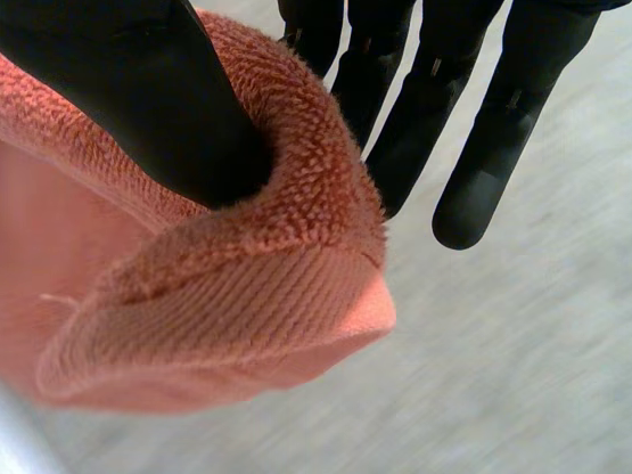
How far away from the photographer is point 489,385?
466mm

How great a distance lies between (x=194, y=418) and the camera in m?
0.486

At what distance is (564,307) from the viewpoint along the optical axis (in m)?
0.459

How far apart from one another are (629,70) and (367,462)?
0.487 metres

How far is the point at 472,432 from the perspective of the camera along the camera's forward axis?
18.40 inches

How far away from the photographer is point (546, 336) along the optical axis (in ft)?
1.512

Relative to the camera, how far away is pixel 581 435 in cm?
46.0

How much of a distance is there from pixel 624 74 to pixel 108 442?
666 mm

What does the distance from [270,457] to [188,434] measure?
92 millimetres

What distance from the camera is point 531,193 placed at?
0.459 meters

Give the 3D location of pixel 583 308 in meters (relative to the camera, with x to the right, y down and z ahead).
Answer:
(0.276, 0.073, 0.458)

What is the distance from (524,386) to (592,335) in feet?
0.287

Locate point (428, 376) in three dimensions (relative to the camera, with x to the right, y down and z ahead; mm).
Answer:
(118, 146, 469)

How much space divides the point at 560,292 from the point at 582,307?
27 mm

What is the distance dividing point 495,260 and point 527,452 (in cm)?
20.4

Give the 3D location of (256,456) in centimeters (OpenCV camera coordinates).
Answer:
(-6.3, 23.5, 48.1)

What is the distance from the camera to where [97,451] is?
0.486 m

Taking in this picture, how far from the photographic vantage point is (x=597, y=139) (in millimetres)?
452
